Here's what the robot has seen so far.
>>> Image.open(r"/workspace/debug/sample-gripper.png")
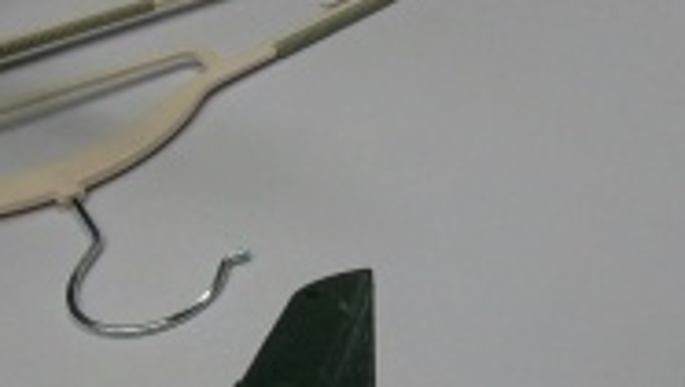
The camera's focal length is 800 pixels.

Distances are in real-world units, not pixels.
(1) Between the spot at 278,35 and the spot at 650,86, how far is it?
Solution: approx. 6.7 inches
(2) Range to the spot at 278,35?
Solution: approx. 15.1 inches
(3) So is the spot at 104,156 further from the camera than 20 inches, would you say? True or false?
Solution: false
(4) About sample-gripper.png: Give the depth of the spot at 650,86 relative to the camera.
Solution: approx. 12.2 inches
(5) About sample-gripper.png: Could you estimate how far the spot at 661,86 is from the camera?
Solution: approx. 12.2 inches
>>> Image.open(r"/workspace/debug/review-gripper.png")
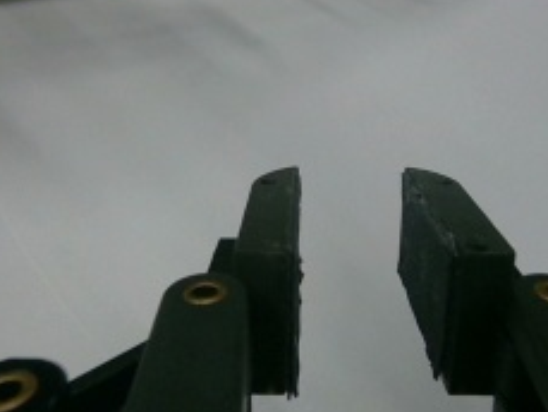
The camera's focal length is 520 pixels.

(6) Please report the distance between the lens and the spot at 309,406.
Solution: approx. 6.3 inches
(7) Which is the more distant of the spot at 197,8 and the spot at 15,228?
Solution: the spot at 197,8
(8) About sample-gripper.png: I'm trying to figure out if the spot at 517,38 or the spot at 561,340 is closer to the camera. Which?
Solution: the spot at 561,340
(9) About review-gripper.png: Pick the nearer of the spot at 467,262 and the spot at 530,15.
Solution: the spot at 467,262
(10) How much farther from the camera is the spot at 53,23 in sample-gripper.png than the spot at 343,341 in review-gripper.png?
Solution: 9.9 inches
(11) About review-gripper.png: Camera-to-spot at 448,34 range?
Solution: approx. 10.0 inches
